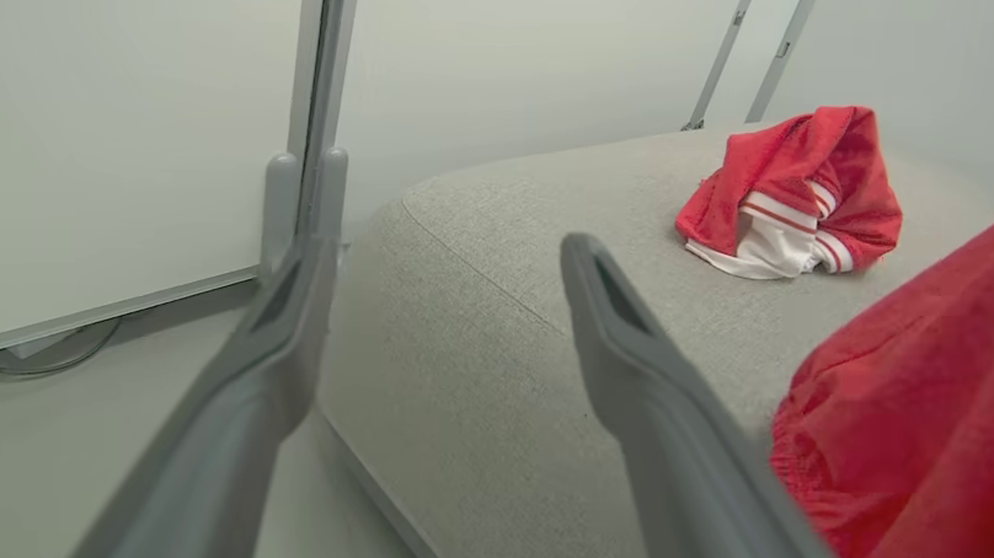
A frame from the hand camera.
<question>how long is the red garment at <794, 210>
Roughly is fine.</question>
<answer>15cm</answer>
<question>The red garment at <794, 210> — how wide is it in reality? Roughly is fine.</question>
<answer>11cm</answer>
